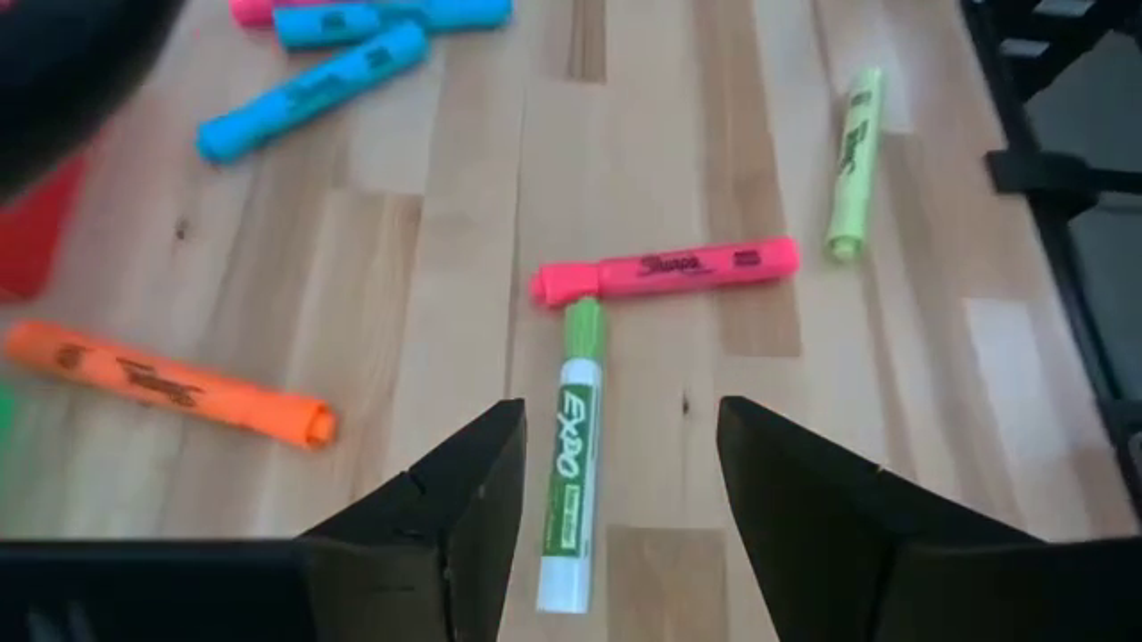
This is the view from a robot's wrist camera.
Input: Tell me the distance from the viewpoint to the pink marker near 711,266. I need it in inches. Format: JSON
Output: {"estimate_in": 10.0}
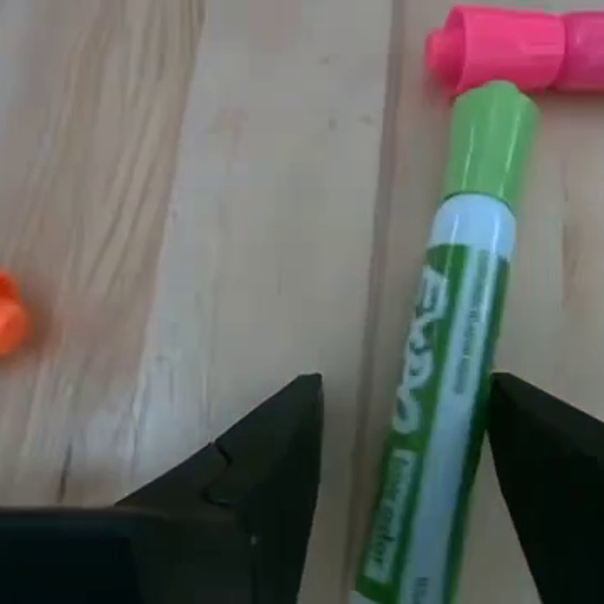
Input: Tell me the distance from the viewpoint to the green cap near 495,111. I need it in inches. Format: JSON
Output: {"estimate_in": 3.7}
